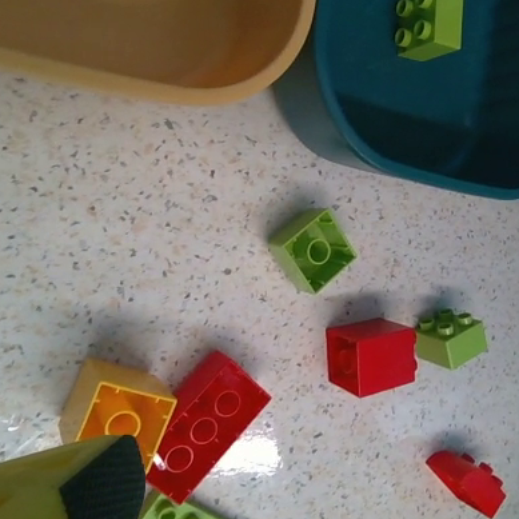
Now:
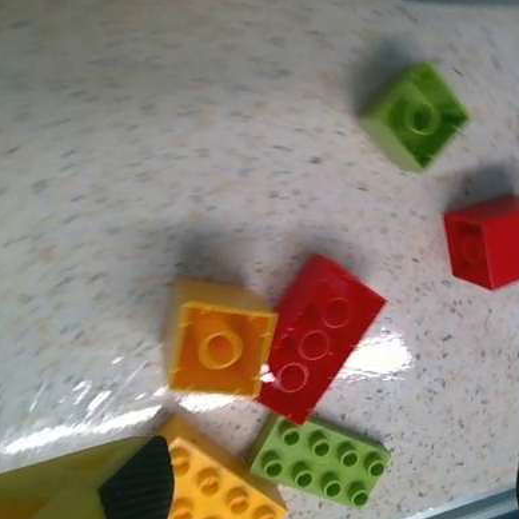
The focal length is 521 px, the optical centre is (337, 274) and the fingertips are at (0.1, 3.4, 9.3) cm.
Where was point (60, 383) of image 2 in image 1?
out of view
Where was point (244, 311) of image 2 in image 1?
[150, 394]
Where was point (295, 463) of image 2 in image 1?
out of view
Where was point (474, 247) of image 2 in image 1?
[348, 359]
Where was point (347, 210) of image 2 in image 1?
[247, 315]
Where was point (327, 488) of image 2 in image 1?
out of view
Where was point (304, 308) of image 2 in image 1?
[199, 396]
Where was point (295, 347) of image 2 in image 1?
[186, 431]
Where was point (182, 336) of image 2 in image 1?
[90, 411]
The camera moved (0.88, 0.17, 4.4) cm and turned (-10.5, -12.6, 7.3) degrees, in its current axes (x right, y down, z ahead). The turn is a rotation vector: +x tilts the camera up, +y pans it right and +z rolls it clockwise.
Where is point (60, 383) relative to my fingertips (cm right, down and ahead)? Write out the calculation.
Same point in image 1: out of view, so can't triangulate
Depth ≈ 19.9 cm
Right of the camera = (x − centre x) × depth / focal length = (60 − 337) × 19.9 / 521 = -10.6 cm
Down from the camera = (y − centre y) × depth / focal length = (383 − 274) × 19.9 / 521 = 4.2 cm
From the fingertips = (right, down, depth) − fingertips = (-10.6, 4.2, 19.9) − (0.1, 3.4, 9.3) = (-10.7, 0.8, 10.6) cm
Between the fingers? no
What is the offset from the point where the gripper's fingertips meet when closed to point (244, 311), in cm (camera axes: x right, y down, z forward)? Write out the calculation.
Same point in image 1: (150, 394)
Lens distortion: small
Without the rotation = (150, 394) rotated by (10.5, 12.6, -7.3) degrees = (284, 307)
Shift in x = 284 − 244 = 40 px
Pixels from centre = 284 − 337 = -53 px
Depth = (focal length × move right − pixels from centre × move ahead) / shift = (521 × 0.88 − (-53) × 4.4) / 40 = (458.48 − (-233.2)) / 40 = 691.68 / 40 = 17.3 cm
Right of the camera = (x − centre x) × depth / focal length = (244 − 337) × 17.3 / 521 = -3.1 cm
Down from the camera = (y − centre y) × depth / focal length = (311 − 274) × 17.3 / 521 = 1.2 cm
From the fingertips = (right, down, depth) − fingertips = (-3.1, 1.2, 17.3) − (0.1, 3.4, 9.3) = (-3.2, -2.2, 8.0) cm
Between the fingers? no
